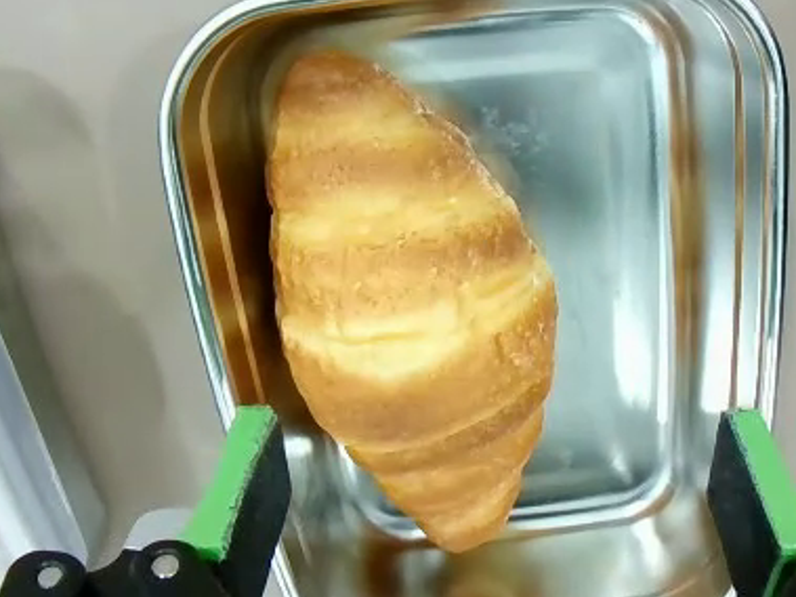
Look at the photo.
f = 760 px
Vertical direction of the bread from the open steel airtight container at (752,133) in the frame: down
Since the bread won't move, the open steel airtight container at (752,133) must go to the left in the image to meet it.
